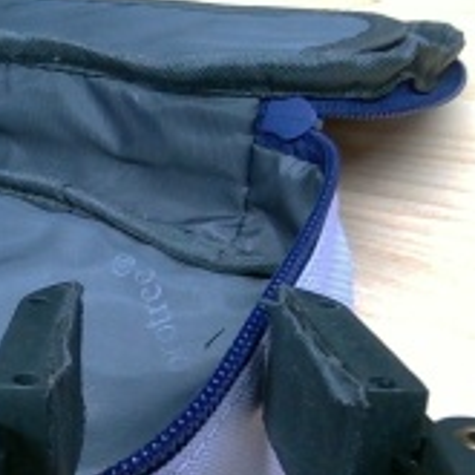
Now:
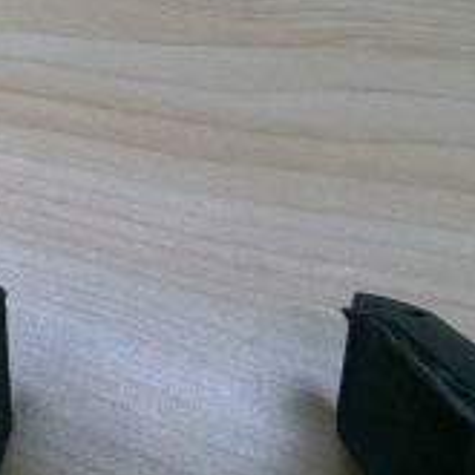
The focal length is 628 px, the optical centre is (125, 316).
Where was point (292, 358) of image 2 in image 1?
out of view
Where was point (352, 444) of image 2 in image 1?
on the gripper
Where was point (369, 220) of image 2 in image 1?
out of view
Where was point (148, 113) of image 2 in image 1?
out of view
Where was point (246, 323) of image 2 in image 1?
out of view
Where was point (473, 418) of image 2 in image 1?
on the gripper
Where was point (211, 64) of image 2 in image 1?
out of view
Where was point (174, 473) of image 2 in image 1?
out of view
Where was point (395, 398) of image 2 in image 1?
on the gripper
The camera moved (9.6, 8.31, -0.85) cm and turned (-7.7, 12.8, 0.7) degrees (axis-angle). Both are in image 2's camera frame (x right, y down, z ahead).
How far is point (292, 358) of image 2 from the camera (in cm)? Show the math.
Match in image 1: out of view, so can't triangulate
Estimated depth ≈ 11.3 cm
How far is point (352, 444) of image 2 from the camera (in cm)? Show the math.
Match in image 1: it moves with the camera, so can't triangulate
Estimated depth ≈ 10.1 cm
